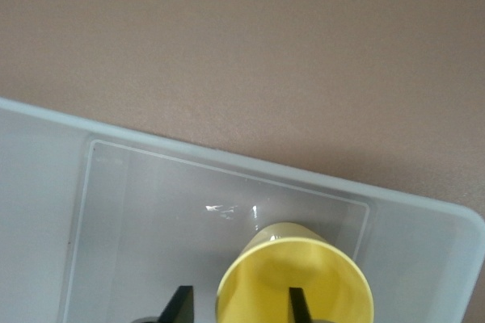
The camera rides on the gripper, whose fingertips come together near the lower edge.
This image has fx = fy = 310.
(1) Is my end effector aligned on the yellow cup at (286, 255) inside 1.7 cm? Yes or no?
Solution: No
